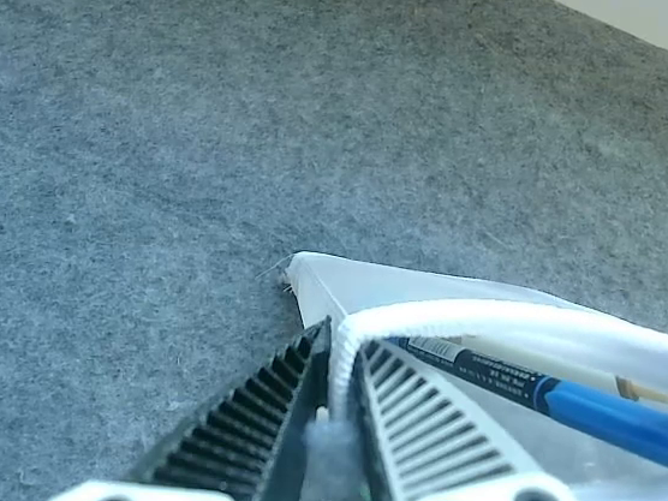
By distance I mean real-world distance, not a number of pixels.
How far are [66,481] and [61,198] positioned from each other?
0.479 feet

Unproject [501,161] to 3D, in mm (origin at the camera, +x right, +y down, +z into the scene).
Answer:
(112, -59, 361)

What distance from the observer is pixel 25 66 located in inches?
13.14

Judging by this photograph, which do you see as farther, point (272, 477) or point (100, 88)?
point (100, 88)

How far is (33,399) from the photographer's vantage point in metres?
0.26

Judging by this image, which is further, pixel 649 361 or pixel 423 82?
pixel 423 82

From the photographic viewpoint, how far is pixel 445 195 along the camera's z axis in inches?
13.52

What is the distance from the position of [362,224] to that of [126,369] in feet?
0.49

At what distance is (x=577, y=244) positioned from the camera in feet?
1.13

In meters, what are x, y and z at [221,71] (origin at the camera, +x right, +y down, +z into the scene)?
(-0.072, -0.116, 0.355)

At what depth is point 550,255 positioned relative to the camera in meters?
0.34

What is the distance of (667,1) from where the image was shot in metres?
0.42

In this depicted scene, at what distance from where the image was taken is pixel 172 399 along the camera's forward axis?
0.27 metres

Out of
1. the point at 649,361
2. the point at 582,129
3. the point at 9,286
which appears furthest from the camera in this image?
the point at 582,129

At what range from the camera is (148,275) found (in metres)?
0.29

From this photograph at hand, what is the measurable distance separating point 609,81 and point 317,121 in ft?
0.76

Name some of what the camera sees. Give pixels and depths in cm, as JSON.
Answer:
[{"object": "blue-capped pen", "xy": [615, 418], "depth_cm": 13.1}]

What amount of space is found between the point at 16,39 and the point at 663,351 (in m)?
0.38
